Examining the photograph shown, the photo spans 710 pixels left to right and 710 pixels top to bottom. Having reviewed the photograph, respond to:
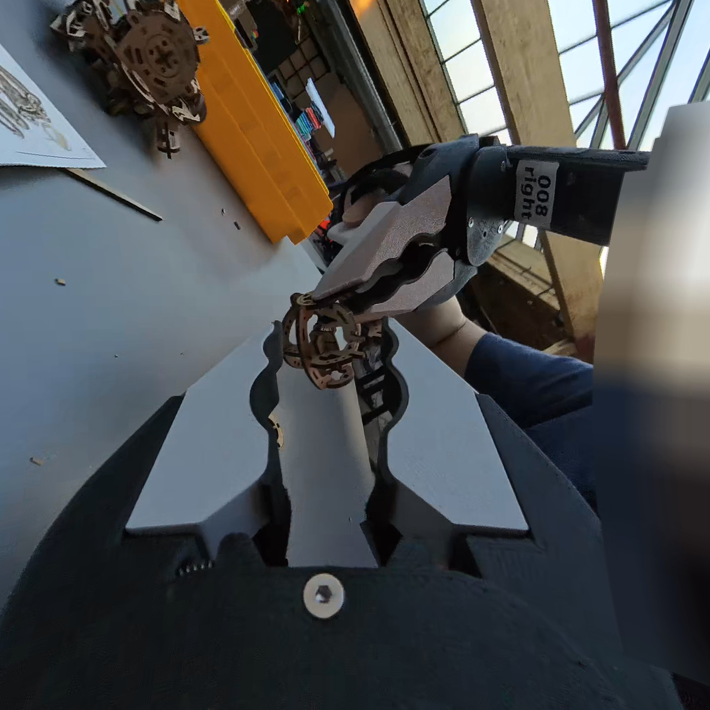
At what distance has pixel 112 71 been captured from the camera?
23.4 cm

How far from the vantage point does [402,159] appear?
0.740 ft

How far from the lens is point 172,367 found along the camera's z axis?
175 millimetres

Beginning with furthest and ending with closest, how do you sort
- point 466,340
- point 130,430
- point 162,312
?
point 466,340 → point 162,312 → point 130,430

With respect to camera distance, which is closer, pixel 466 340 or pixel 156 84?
pixel 156 84

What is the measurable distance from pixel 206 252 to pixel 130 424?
18.6cm

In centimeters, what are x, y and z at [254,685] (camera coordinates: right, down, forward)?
(-1.2, 4.0, 4.2)

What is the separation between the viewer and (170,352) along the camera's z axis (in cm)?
18.0

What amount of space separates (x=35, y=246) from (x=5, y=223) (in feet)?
0.037

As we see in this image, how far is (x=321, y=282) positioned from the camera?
173 mm

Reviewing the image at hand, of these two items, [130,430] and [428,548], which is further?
[130,430]

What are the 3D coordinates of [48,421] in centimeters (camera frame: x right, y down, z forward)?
(-10.1, 2.2, 10.9)

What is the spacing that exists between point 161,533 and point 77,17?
36.3cm

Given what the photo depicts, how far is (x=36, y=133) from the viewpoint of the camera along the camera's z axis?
0.161 meters

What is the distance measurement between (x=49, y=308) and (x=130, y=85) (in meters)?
0.205

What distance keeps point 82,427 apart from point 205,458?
7.7 centimetres

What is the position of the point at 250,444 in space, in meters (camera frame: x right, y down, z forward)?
(-0.024, 0.020, 0.078)

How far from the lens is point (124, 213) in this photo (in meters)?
0.203

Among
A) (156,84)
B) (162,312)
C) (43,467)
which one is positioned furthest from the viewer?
(156,84)

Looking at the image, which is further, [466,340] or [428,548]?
[466,340]

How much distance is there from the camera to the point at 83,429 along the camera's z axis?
0.118 m

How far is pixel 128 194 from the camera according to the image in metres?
0.219

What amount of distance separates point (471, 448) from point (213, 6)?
0.512m
